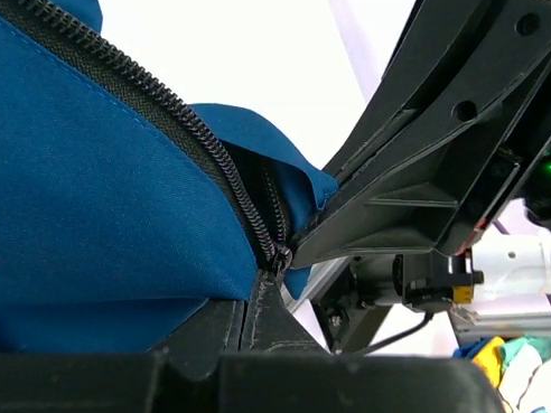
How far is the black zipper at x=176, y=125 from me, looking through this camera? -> roughly 10.3 cm
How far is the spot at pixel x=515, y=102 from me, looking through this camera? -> roughly 16.4 cm
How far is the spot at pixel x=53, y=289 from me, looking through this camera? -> roughly 11.5 cm
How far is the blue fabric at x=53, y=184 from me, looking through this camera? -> roughly 10.0 cm
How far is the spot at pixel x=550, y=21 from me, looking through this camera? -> roughly 14.8 cm
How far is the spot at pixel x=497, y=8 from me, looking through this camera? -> roughly 16.1 cm
